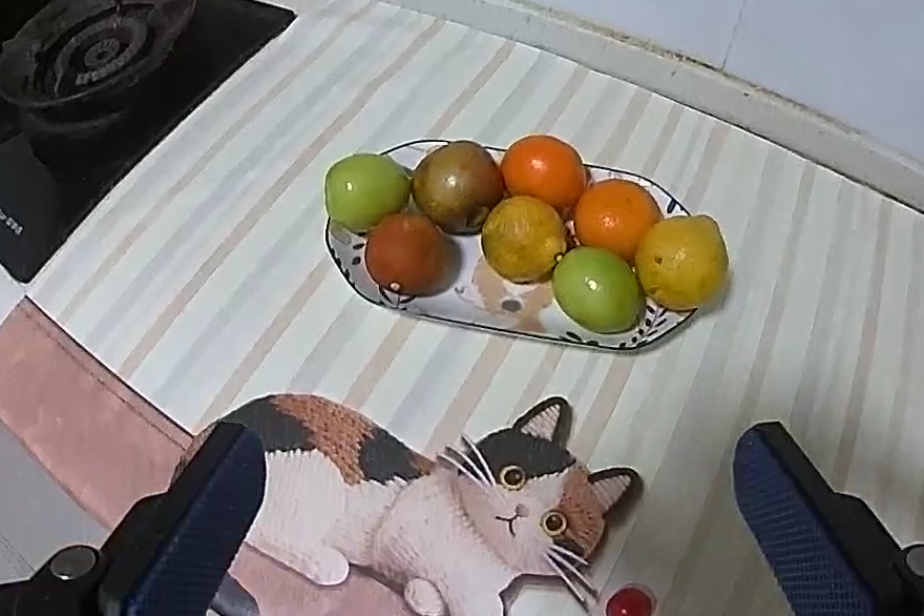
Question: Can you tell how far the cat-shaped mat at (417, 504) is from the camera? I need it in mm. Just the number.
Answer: 378

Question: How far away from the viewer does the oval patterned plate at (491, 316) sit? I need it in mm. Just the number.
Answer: 441

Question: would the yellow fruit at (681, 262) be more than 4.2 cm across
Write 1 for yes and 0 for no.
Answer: 1

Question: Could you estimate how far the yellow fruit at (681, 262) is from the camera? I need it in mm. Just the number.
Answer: 400

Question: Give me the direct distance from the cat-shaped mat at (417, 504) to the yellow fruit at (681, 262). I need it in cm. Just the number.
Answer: 22.6

